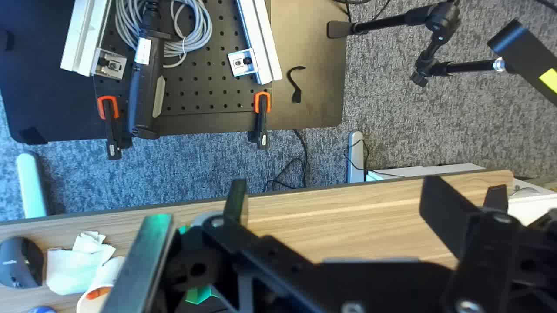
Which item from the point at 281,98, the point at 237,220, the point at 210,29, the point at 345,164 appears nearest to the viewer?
the point at 237,220

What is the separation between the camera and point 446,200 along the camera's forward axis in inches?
5.45

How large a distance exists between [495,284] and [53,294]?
771 millimetres

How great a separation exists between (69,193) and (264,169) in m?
0.800

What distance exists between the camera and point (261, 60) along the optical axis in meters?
0.551

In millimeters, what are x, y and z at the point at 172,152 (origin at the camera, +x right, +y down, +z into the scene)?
(-441, -17, 1339)

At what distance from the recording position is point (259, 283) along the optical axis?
0.308 ft

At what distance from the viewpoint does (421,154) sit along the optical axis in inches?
62.45

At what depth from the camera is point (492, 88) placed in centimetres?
159.0

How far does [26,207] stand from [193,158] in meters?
0.640

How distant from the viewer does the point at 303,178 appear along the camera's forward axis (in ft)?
4.902

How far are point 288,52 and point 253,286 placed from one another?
0.554 m

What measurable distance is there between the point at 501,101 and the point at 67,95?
6.069 ft

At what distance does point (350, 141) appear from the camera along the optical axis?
1.486 metres

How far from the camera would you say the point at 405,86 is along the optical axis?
1481 millimetres

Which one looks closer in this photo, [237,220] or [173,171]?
[237,220]

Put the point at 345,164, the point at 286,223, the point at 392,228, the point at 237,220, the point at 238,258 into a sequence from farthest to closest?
1. the point at 345,164
2. the point at 392,228
3. the point at 286,223
4. the point at 237,220
5. the point at 238,258

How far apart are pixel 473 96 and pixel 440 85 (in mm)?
203

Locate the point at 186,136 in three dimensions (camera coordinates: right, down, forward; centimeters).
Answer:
(-38.0, -8.2, 133.5)

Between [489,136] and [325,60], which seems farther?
[489,136]

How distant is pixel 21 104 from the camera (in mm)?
523

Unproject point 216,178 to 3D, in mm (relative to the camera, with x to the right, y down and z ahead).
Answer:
(-270, 96, 1408)

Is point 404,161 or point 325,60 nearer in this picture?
point 325,60
